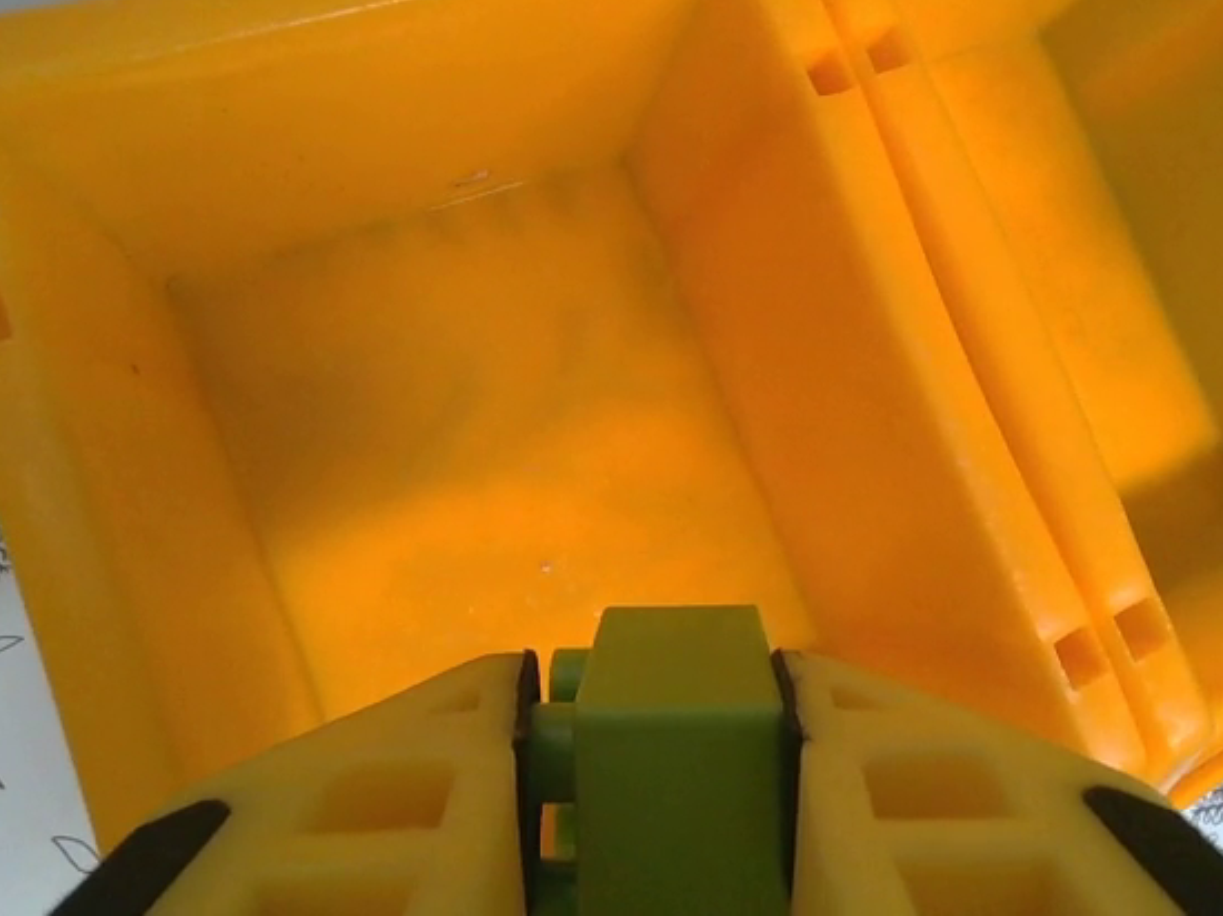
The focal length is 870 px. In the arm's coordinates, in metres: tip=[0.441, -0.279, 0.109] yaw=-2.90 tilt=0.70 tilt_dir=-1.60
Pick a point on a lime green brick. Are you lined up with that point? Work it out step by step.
Lime green brick: at (674, 739)
Where the gripper would land if it went straight down: (653, 700)
Gap right in the image ~ -0.003 m
Gap up in the image ~ 0.000 m
Image right, in the arm's axes = (cos(yaw), sin(yaw)) = (cos(-2.90), sin(-2.90)) = (-0.971, -0.239)
Image up, in the arm's axes = (-sin(yaw), cos(yaw)) = (0.239, -0.971)
Move = gap right * image right + gap up * image up = -0.003 * (-0.971, -0.239) + 0.000 * (0.239, -0.971) = (0.003, 0.001) m
Target = tip + move = (0.441, -0.279) + (0.003, 0.001) = (0.444, -0.278) m
Distance to move = sqrt(0.003**2 + 0.001**2) = 0.003 m
Lined up (within 0.02 m)? 0.003 < 0.02, so yes
